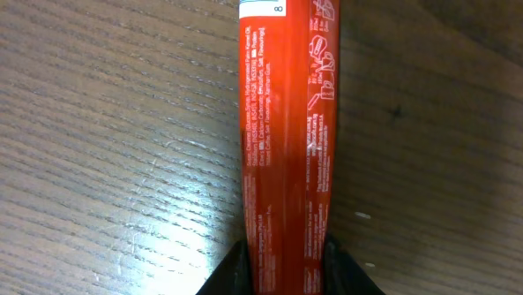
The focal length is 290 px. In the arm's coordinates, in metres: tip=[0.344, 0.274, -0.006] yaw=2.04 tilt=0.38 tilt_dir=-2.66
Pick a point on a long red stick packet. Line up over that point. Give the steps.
Long red stick packet: pixel (288, 32)
Spot straight below the gripper: (279, 262)
Error right in the picture: about 0.003 m
Error up in the picture: about 0.070 m
Picture right, in the arm's axes = (cos(yaw), sin(yaw)) = (cos(2.04), sin(2.04)) = (-0.452, 0.892)
Picture up, in the arm's axes = (-sin(yaw), cos(yaw)) = (-0.892, -0.452)
Move = error right * picture right + error up * picture up = 0.003 * (-0.452, 0.892) + 0.070 * (-0.892, -0.452) = (-0.064, -0.029) m
New position = tip + move = (0.344, 0.274) + (-0.064, -0.029) = (0.280, 0.245) m
Distance to move = sqrt((-0.064)^2 + (-0.029)^2) = 0.070 m
Lined up before the move (within 0.02 m)? 0.070 >= 0.02, so no
